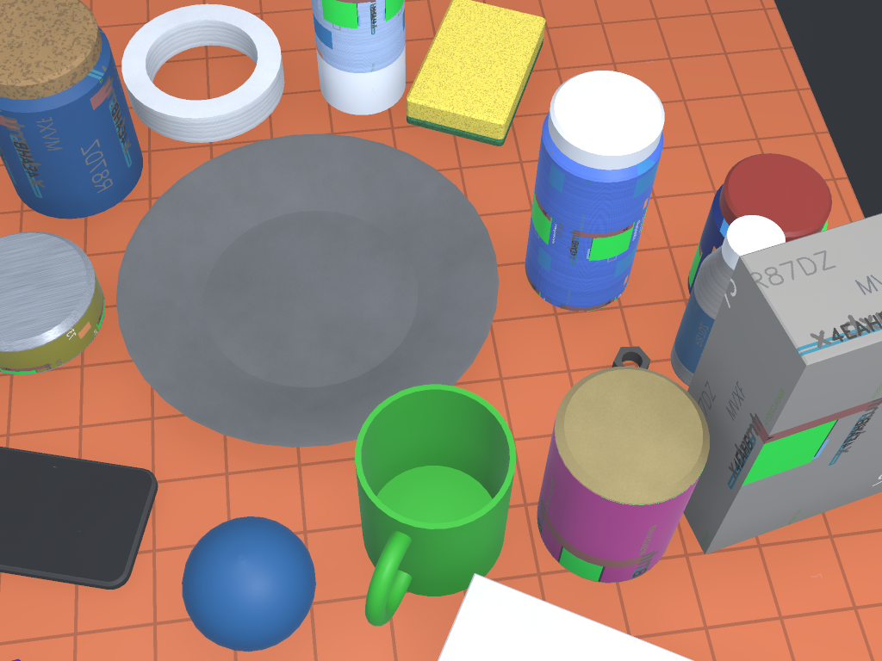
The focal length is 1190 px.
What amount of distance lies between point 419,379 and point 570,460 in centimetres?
15.2

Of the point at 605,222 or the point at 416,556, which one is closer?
the point at 416,556

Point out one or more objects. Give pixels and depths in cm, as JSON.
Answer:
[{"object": "sponge", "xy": [475, 71], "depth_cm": 80.5}]

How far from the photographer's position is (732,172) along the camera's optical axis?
2.176 ft

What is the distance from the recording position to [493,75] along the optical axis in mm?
803

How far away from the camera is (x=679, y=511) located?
579mm

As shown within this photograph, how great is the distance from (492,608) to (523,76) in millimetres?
380

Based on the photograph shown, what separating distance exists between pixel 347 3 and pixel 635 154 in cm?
22.8

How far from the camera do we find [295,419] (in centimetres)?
67.1

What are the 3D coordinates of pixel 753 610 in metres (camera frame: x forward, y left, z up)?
(0.630, -0.166, -0.149)

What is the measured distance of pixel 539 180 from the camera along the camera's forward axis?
65.8 cm

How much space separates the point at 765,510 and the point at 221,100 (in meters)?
0.434

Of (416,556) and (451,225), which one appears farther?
(451,225)

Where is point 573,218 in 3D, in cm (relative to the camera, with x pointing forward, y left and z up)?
(65.1, -7.2, 6.2)

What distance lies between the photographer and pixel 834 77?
90.5 centimetres

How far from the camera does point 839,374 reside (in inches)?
19.57

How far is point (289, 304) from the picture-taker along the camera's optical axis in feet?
2.381
